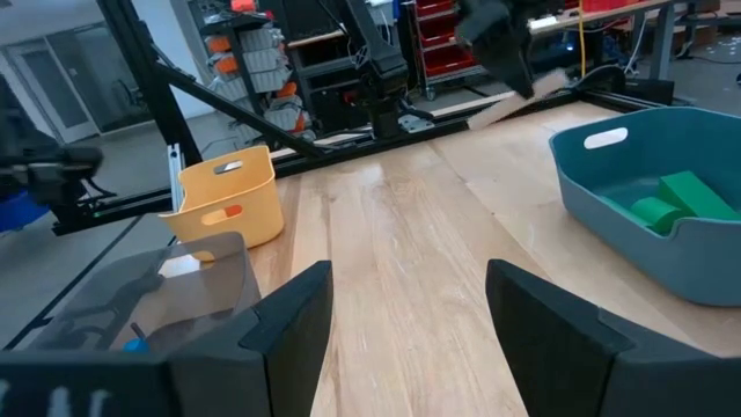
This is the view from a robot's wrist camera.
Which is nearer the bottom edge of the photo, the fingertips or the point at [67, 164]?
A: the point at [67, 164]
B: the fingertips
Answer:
B
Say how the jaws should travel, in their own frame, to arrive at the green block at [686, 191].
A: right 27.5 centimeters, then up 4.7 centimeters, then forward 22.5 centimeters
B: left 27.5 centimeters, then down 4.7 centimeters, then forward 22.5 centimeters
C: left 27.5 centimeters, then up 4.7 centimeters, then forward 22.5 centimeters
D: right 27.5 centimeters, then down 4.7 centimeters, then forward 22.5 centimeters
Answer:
D
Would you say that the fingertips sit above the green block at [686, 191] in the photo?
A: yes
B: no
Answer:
B
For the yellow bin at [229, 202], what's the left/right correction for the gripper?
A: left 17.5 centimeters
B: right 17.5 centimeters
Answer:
A
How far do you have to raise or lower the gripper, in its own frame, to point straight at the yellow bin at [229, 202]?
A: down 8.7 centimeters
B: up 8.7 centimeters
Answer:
A
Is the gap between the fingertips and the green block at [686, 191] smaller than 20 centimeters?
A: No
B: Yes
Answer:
A
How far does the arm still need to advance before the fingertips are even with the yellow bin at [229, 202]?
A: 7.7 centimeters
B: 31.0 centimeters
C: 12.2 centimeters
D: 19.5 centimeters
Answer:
B
